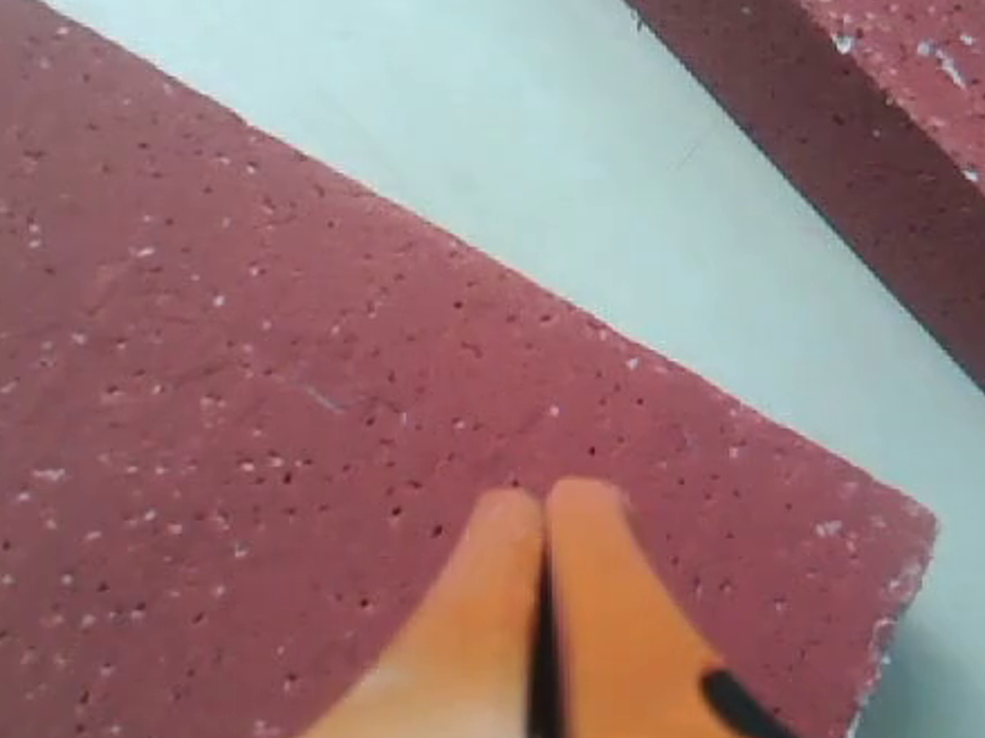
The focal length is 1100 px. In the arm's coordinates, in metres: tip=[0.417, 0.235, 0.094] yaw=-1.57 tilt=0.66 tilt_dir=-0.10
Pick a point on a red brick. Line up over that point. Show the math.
Red brick: pixel (979, 7)
Going straight down, the gripper lands at: (512, 586)
Offset right in the picture ~ 0.095 m
Offset up in the picture ~ 0.118 m
Picture right, in the arm's axes = (cos(yaw), sin(yaw)) = (cos(-1.57), sin(-1.57)) = (0.001, -1.000)
Picture up, in the arm's axes = (-sin(yaw), cos(yaw)) = (1.000, 0.001)
Move = offset right * picture right + offset up * picture up = 0.095 * (0.001, -1.000) + 0.118 * (1.000, 0.001) = (0.118, -0.095) m
New position = tip + move = (0.417, 0.235) + (0.118, -0.095) = (0.535, 0.140) m
Distance to move = sqrt(0.118**2 + (-0.095)**2) = 0.151 m
Already lined up (within 0.02 m)? 0.151 >= 0.02, so no
